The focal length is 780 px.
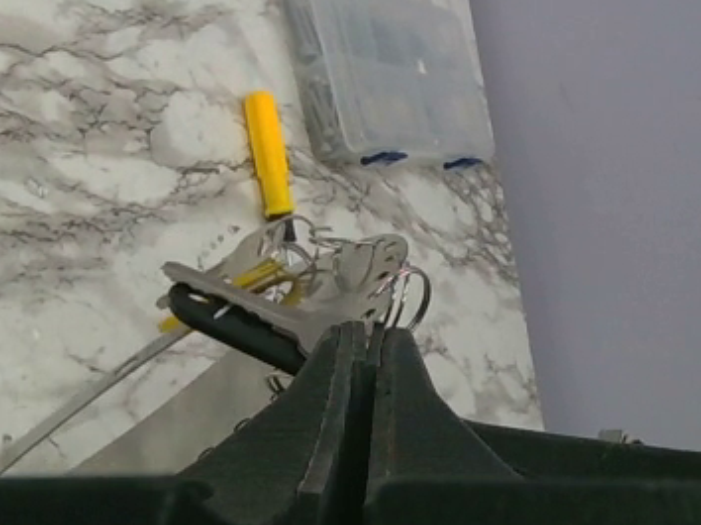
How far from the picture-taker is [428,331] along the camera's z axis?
0.605 metres

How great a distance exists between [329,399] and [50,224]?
0.991 ft

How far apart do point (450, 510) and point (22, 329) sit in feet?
1.152

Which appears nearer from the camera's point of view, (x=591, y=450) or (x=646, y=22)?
(x=591, y=450)

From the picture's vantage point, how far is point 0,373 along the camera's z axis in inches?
13.34

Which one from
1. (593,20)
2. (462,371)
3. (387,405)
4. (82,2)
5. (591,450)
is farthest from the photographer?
(593,20)

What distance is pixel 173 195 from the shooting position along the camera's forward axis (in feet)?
1.433

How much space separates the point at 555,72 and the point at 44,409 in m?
0.612

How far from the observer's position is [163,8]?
465 mm

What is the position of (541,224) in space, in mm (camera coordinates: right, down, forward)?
(194, -38, 776)

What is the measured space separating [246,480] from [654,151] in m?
0.711

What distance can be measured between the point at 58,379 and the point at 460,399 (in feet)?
1.131

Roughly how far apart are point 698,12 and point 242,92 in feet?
1.503

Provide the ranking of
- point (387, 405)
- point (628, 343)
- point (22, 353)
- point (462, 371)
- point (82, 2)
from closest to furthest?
1. point (387, 405)
2. point (22, 353)
3. point (82, 2)
4. point (462, 371)
5. point (628, 343)

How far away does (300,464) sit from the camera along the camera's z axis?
3.34 inches

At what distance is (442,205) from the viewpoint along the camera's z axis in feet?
2.200

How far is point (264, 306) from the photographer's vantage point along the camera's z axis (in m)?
0.194

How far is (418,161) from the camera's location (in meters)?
0.623

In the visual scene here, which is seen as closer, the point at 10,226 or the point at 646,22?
the point at 10,226

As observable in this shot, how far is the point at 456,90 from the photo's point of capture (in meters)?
0.660

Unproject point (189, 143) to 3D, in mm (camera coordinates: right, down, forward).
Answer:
(-92, -69, 454)

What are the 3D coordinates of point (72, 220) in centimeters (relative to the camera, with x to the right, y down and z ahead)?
(-13.3, -2.0, 38.3)

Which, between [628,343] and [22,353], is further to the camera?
[628,343]
